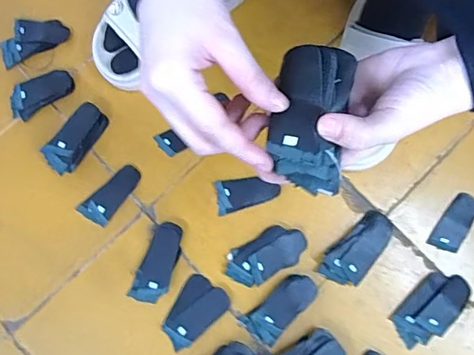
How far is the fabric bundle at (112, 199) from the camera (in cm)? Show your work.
Endpoints: (134, 166), (87, 219)
Actual size ≈ 8.7 cm
Apparent size = √((134 − 87)² + (219 − 166)²) = 71 px
Focal length ≈ 460 px
Distance = focal length × actual size / apparent size = 460 × 8.7 / 71 = 56.4 cm
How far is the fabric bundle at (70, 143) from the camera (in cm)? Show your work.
Endpoints: (101, 110), (50, 167)
Actual size ≈ 9.4 cm
Apparent size = √((101 − 50)² + (167 − 110)²) = 76 px
Distance = focal length × actual size / apparent size = 460 × 9.4 / 76 = 56.9 cm
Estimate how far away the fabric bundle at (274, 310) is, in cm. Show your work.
Endpoints: (252, 336), (312, 280)
Actual size ≈ 9.2 cm
Apparent size = √((312 − 252)² + (336 − 280)²) = 82 px
Distance = focal length × actual size / apparent size = 460 × 9.2 / 82 = 51.6 cm
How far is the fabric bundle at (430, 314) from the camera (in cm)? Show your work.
Endpoints: (464, 279), (405, 346)
Actual size ≈ 9.9 cm
Apparent size = √((464 − 405)² + (346 − 279)²) = 89 px
Distance = focal length × actual size / apparent size = 460 × 9.9 / 89 = 51.2 cm
